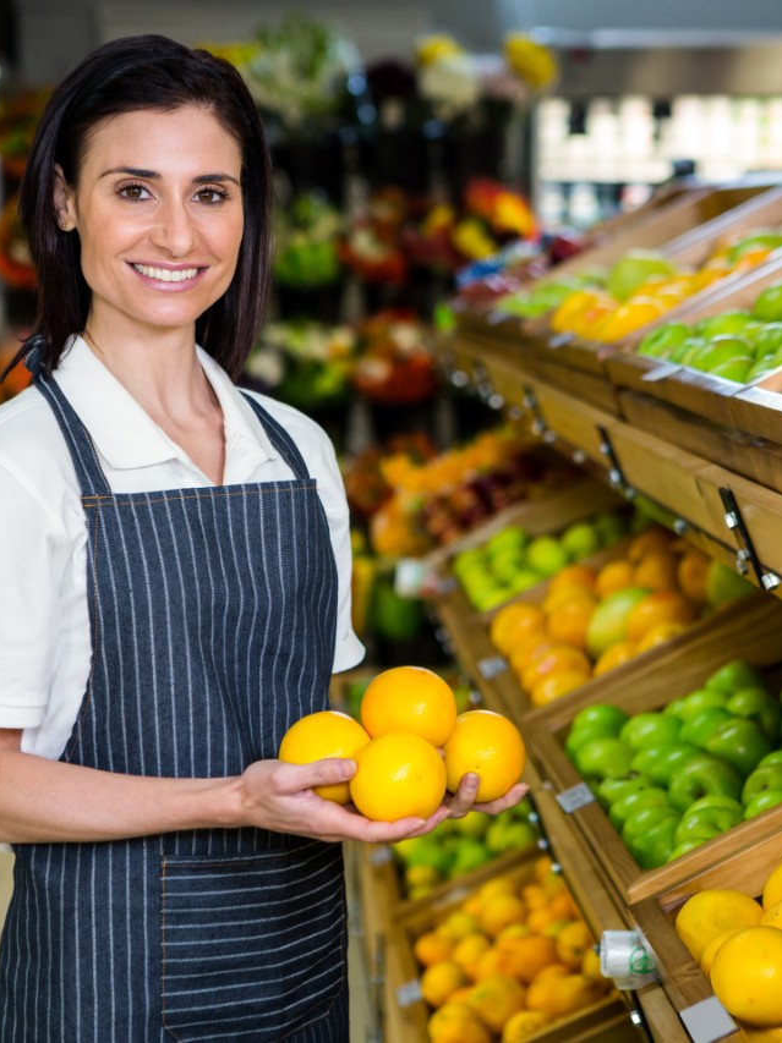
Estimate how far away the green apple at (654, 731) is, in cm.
214.3
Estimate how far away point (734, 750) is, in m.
1.982
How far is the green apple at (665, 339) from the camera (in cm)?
209.4
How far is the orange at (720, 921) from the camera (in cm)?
151.2
